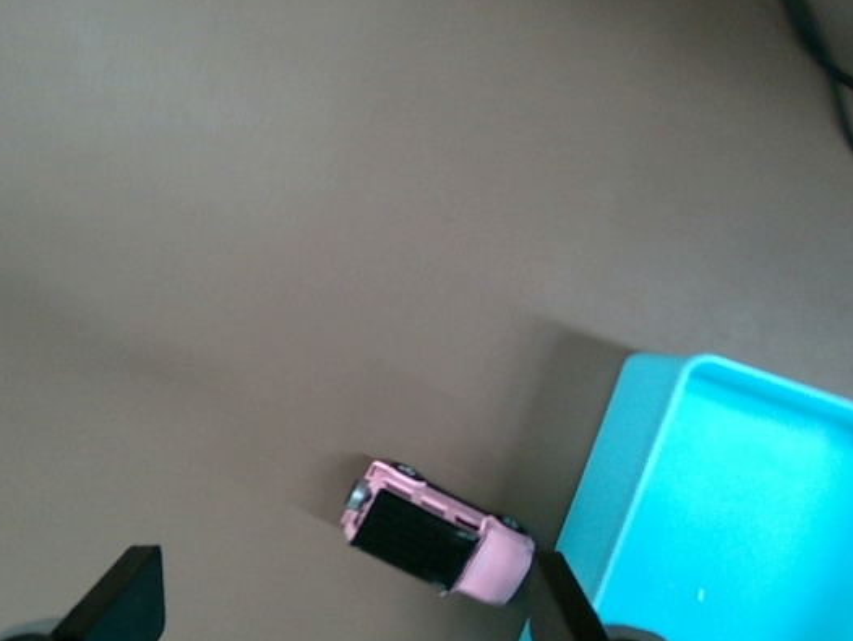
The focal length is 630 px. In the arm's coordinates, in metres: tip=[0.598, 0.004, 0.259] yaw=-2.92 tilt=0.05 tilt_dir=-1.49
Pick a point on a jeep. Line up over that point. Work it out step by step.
Jeep: at (437, 533)
Spot straight below the gripper: (371, 396)
Error right in the image ≈ 0.040 m
Error up in the image ≈ -0.077 m
Image right, in the arm's axes = (cos(yaw), sin(yaw)) = (cos(-2.92), sin(-2.92)) = (-0.976, -0.220)
Image up, in the arm's axes = (-sin(yaw), cos(yaw)) = (0.220, -0.976)
Move = error right × image right + error up × image up = 0.040 × (-0.976, -0.220) + (-0.077) × (0.220, -0.976) = (-0.056, 0.066) m
Goal = tip + move = (0.598, 0.004) + (-0.056, 0.066) = (0.542, 0.070) m
Length of the move = √((-0.056)² + 0.066²) = 0.087 m
Lined up before moving (within 0.02 m)? 0.087 ≥ 0.02, so no
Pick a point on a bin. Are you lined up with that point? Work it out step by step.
Bin: at (779, 494)
Spot straight below the gripper: (371, 396)
Error right in the image ≈ 0.281 m
Error up in the image ≈ -0.073 m
Image right, in the arm's axes = (cos(yaw), sin(yaw)) = (cos(-2.92), sin(-2.92)) = (-0.976, -0.220)
Image up, in the arm's axes = (-sin(yaw), cos(yaw)) = (0.220, -0.976)
Move = error right × image right + error up × image up = 0.281 × (-0.976, -0.220) + (-0.073) × (0.220, -0.976) = (-0.290, 0.009) m
Goal = tip + move = (0.598, 0.004) + (-0.290, 0.009) = (0.308, 0.013) m
Length of the move = √((-0.290)² + 0.009²) = 0.290 m
Lined up (within 0.02 m)? 0.290 ≥ 0.02, so no
